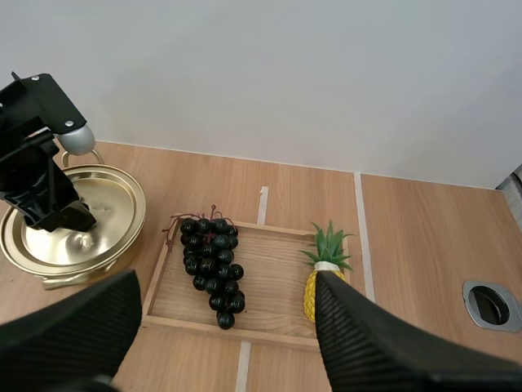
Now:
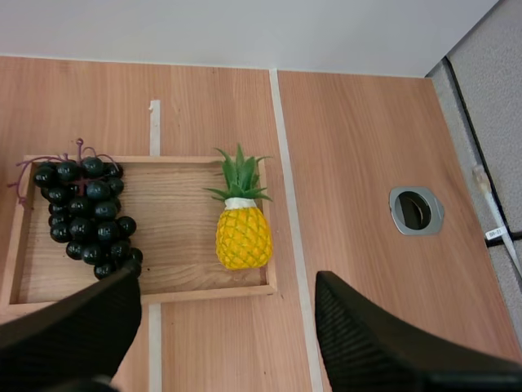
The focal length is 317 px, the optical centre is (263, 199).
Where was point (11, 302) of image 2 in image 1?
[147, 314]
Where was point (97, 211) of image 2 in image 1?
[219, 256]
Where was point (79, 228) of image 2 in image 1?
[207, 264]
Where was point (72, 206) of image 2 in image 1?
[204, 249]
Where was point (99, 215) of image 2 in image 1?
[221, 259]
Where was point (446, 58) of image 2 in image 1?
[515, 174]
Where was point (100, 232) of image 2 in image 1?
[220, 271]
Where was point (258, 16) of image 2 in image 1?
[351, 134]
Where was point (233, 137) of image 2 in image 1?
[322, 220]
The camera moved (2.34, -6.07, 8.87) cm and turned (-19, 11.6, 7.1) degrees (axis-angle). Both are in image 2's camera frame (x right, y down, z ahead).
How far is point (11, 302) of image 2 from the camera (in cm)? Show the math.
Same point in image 1: (147, 314)
Lens distortion: small
Corrected for the turn = (147, 314) rotated by (19, -11.6, -7.1) degrees = (88, 227)
Shift in x = 88 - 11 = 77 px
Pixels from centre = 88 - 263 = -175 px
Depth = (focal length * move right - pixels from centre * move ahead) / shift = (317 * 2.34 - (-175) * 8.87) / 77 = (741.78 - (-1552.25)) / 77 = 2294.03 / 77 = 29.8 cm
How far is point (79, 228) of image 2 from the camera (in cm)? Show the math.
Same point in image 1: (207, 264)
Lens distortion: small
Corrected for the turn = (207, 264) rotated by (19, -11.6, -7.1) degrees = (141, 169)
Shift in x = 141 - 79 = 62 px
Pixels from centre = 141 - 263 = -122 px
Depth = (focal length * move right - pixels from centre * move ahead) / shift = (317 * 2.34 - (-122) * 8.87) / 62 = (741.78 - (-1082.14)) / 62 = 1823.92 / 62 = 29.4 cm
